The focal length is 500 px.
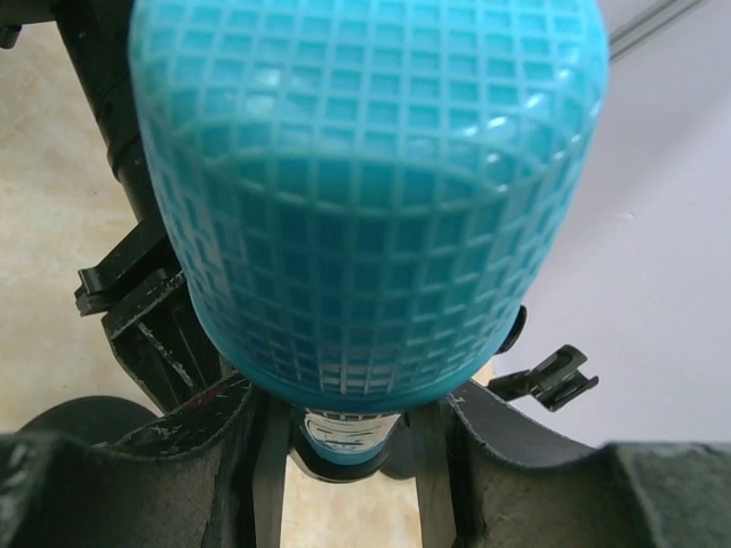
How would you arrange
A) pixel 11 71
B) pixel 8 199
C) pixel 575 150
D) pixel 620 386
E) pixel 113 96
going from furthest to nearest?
pixel 620 386 > pixel 11 71 > pixel 8 199 > pixel 113 96 > pixel 575 150

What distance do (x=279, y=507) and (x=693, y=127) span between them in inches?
30.32

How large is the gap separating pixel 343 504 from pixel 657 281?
508 mm

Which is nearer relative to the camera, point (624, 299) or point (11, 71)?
point (11, 71)

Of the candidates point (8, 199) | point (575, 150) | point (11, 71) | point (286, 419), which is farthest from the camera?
point (11, 71)

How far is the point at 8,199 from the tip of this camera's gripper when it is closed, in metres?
0.31

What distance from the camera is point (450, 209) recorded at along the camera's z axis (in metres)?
0.05

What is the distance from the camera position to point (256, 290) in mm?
63

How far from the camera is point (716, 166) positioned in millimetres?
641

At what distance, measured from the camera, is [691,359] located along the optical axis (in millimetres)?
611

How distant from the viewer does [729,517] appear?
0.03 metres

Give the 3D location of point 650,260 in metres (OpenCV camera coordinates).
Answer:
(0.390, -0.018, 0.670)

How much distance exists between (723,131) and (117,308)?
75.5 cm

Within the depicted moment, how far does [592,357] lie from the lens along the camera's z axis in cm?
69.2

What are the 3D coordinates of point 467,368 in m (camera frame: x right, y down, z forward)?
(0.017, 0.016, 0.083)

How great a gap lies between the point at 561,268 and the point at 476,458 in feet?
2.44

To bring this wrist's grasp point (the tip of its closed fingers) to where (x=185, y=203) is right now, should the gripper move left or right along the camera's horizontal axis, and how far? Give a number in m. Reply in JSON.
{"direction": "left", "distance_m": 0.018}

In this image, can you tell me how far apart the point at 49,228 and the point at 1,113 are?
0.308ft

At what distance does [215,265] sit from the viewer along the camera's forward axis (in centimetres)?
6.3

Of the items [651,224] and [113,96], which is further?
[651,224]

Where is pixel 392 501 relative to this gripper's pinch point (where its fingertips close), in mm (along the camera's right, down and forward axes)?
(29, 200, 328)

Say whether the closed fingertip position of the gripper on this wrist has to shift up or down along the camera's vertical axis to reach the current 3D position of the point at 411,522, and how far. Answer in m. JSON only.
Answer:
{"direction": "down", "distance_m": 0.224}

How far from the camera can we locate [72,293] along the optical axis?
34.0 cm

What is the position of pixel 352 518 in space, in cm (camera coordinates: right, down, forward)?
(-1.2, 21.6, 43.3)

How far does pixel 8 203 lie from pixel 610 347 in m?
0.69

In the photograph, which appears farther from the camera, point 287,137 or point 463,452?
point 463,452

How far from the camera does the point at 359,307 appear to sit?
61 mm
